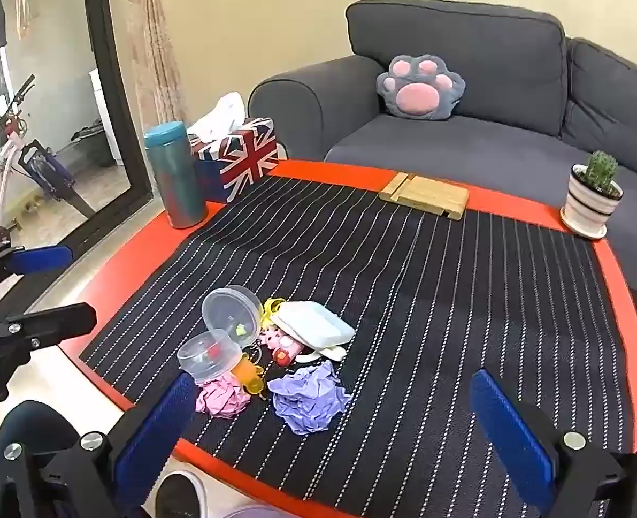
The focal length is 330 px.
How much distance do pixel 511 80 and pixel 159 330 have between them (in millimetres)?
1168

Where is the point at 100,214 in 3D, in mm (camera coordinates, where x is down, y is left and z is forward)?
(-236, 1074, 1358)

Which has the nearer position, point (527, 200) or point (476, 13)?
point (527, 200)

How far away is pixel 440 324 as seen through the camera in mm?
302

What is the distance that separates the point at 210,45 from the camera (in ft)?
3.929

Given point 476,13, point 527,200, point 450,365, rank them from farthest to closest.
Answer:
point 476,13, point 527,200, point 450,365

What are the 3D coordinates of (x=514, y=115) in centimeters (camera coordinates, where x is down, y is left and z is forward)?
(-50.3, -66.2, 90.7)

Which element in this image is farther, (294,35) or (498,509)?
(294,35)

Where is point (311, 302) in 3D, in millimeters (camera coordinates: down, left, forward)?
(42, 7, 317)

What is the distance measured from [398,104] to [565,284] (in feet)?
2.671

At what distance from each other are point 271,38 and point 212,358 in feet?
4.360

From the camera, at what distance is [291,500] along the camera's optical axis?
0.190 meters

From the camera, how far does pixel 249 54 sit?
1190mm

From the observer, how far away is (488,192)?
500 millimetres

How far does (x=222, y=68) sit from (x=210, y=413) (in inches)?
57.08

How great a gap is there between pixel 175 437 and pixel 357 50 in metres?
1.287

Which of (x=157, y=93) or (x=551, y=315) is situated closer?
(x=551, y=315)

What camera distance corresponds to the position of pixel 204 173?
19.59 inches

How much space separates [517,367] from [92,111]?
3252mm

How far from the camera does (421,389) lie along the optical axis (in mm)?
253

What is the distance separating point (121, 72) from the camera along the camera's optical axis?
3.885 ft

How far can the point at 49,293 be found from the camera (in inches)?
43.99

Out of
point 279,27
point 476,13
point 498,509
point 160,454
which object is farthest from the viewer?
point 279,27
